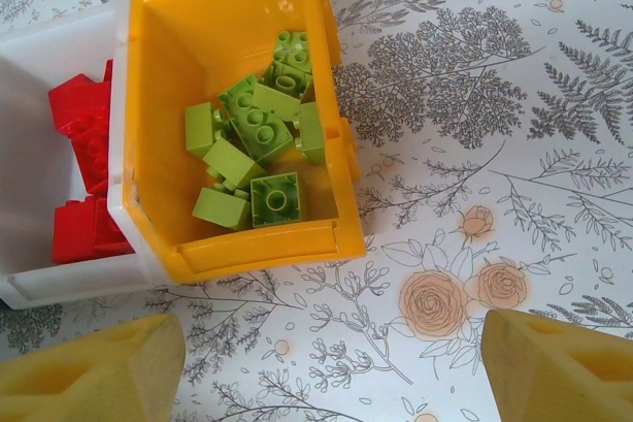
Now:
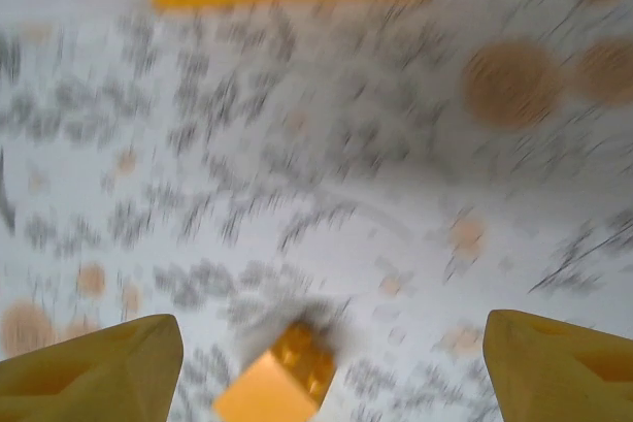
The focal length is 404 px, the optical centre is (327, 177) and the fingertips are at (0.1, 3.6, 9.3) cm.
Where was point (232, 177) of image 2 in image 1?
[237, 401]
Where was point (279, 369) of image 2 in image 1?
out of view
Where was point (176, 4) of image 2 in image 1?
[191, 279]
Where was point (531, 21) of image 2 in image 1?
[436, 257]
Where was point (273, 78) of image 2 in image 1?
[262, 316]
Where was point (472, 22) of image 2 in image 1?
[397, 262]
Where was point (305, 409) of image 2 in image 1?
out of view
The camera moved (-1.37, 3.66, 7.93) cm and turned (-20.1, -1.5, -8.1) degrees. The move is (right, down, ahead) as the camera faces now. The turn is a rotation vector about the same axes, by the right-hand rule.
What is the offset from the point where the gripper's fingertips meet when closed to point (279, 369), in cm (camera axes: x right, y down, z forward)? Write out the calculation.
In image 1: out of view, so can't triangulate
Estimated depth ≈ 16.4 cm
Right of the camera = (x - centre x) * depth / focal length = (279 - 327) * 16.4 / 404 = -1.9 cm
Down from the camera = (y - centre y) * depth / focal length = (369 - 177) * 16.4 / 404 = 7.8 cm
From the fingertips = (right, down, depth) - fingertips = (-1.9, 7.8, 16.4) - (0.1, 3.6, 9.3) = (-2.0, 4.2, 7.1) cm
Between the fingers? no
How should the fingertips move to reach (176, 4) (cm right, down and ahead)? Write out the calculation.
In image 1: (191, 279)
Lens distortion: small
Without the rotation = (191, 279) rotated by (20.1, 1.5, 8.1) degrees = (202, 116)
Shift in y = 116 - 4 = 112 px
Pixels from centre = 116 - 177 = -61 px
Depth = (focal length * move down - pixels from centre * move ahead) / shift = (404 * 3.66 - (-61) * 7.93) / 112 = (1478.64 - (-483.73)) / 112 = 1962.37 / 112 = 17.5 cm
Right of the camera = (x - centre x) * depth / focal length = (176 - 327) * 17.5 / 404 = -6.5 cm
Down from the camera = (y - centre y) * depth / focal length = (4 - 177) * 17.5 / 404 = -7.5 cm
From the fingertips = (right, down, depth) - fingertips = (-6.5, -7.5, 17.5) - (0.1, 3.6, 9.3) = (-6.6, -11.1, 8.2) cm
Between the fingers? no
